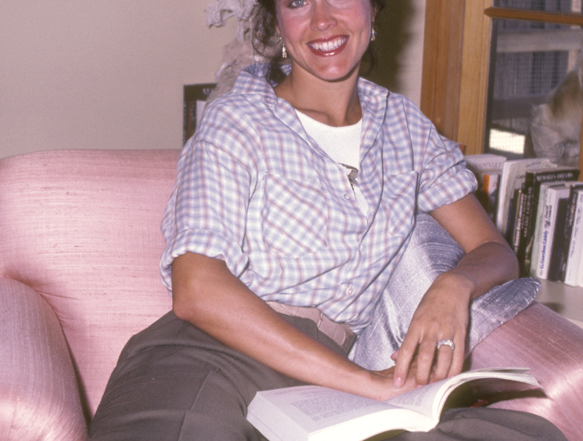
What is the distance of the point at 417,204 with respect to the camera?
151 centimetres

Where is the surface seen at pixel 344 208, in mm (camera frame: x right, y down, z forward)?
(84, -20, 1343)

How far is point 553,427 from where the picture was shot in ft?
3.50

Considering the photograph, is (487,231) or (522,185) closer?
(487,231)

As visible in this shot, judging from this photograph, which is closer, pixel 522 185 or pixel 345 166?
pixel 345 166

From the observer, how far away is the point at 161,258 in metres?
1.30

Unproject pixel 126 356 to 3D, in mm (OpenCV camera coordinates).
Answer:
(-237, 195, 1241)

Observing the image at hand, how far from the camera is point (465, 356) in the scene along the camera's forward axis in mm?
1242

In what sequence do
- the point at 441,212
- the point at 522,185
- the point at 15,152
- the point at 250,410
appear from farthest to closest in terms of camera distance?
the point at 15,152, the point at 522,185, the point at 441,212, the point at 250,410

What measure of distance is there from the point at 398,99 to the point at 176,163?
423mm

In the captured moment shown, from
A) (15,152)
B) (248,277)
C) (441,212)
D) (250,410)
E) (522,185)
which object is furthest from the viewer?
(15,152)

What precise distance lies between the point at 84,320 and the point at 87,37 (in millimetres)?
1191

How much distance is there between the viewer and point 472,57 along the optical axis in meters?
2.23

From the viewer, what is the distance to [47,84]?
2357 mm

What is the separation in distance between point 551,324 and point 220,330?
0.50 metres

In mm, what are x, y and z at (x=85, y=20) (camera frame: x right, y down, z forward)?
(-576, -559, 2394)

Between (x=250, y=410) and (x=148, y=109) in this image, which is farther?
(x=148, y=109)

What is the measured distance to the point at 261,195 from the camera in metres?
1.30

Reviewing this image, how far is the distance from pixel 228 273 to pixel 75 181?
436 millimetres

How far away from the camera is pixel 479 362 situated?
1.27 metres

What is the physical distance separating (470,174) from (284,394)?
2.13 feet

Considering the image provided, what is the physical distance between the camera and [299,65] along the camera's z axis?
1444 mm

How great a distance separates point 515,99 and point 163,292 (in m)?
1.17
